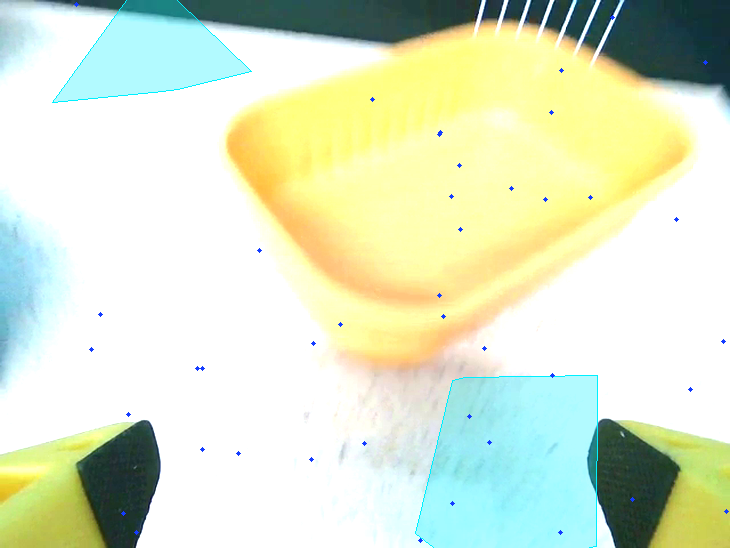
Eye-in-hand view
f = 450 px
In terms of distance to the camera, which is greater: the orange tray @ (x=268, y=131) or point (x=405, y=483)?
the orange tray @ (x=268, y=131)
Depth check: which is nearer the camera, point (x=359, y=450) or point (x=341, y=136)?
point (x=359, y=450)
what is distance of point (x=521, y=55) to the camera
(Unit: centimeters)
31 centimeters
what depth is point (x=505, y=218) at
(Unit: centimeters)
28 centimeters
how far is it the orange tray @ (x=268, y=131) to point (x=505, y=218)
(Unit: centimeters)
15 centimeters
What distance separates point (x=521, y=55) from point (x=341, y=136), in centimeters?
15 centimeters
